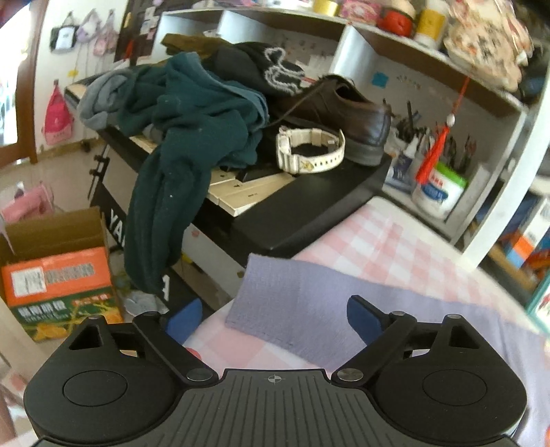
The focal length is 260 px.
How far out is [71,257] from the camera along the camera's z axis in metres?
0.608

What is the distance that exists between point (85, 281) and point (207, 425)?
885 mm

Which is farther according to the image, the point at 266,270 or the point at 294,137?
the point at 294,137

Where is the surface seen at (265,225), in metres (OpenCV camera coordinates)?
(-0.009, -0.010, 0.229)

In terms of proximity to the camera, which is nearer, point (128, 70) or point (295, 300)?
point (295, 300)

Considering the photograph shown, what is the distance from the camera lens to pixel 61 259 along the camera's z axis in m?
0.582

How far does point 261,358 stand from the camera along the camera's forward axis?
14.0 centimetres

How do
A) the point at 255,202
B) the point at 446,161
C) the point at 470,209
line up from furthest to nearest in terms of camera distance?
the point at 446,161 > the point at 470,209 > the point at 255,202

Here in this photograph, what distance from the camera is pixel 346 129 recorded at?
1.049 ft

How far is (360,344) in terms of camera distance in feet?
0.541

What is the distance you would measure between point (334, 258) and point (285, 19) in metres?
0.668

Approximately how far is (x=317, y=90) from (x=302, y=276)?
0.966ft

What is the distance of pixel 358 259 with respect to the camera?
252 millimetres

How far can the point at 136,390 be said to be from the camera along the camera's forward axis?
0.050 metres

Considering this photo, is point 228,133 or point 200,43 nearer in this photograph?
point 228,133

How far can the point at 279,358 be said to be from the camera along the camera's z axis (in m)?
0.144

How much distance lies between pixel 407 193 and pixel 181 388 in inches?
20.97

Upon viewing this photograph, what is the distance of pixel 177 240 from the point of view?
9.30 inches

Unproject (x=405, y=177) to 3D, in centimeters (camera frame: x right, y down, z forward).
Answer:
(27.6, -12.6, 48.8)

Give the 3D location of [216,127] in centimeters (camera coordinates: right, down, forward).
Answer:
(-5.3, -9.9, 21.2)

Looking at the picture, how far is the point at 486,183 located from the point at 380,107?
26.7cm

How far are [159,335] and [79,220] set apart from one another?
88.7cm

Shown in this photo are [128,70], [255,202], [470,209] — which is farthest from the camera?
[470,209]
